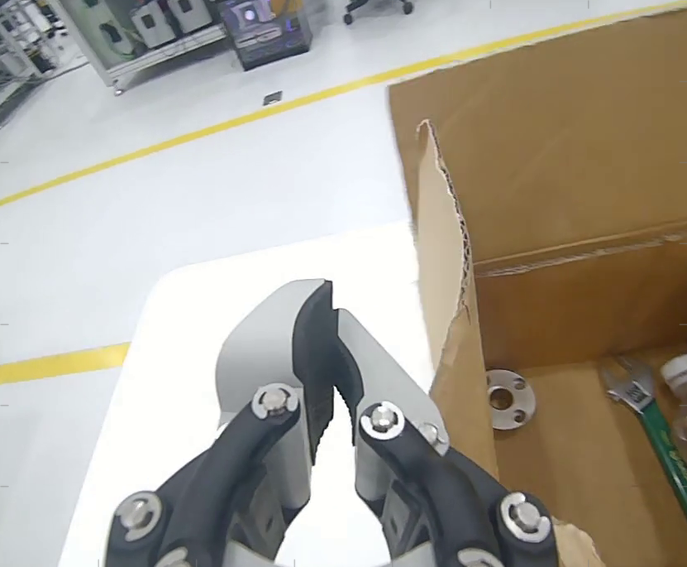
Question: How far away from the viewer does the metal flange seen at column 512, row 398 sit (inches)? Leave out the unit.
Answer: 13.8

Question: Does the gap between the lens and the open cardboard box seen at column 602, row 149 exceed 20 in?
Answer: no

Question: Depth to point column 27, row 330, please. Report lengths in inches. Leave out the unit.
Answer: 63.6

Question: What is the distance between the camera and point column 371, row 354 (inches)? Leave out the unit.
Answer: 4.3

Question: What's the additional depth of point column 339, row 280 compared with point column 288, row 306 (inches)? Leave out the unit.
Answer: 15.8

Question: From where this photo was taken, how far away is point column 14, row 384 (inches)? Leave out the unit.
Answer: 56.5

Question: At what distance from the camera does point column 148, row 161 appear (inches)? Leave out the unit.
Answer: 87.2

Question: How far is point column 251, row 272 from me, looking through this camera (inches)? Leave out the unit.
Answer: 22.1

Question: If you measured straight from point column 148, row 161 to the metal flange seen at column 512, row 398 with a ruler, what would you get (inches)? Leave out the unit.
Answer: 93.6

